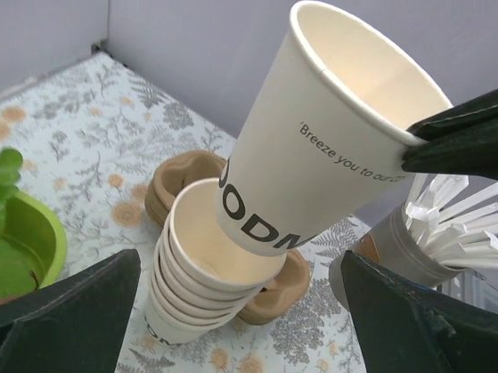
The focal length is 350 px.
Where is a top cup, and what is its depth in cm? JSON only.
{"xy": [323, 140], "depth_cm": 12.5}
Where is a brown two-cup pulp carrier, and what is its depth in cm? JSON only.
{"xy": [196, 165], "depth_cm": 42.6}
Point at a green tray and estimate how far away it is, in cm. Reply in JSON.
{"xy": [34, 231], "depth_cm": 34.1}
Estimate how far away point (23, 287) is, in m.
0.26
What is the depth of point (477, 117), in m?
0.11
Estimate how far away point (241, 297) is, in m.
0.25
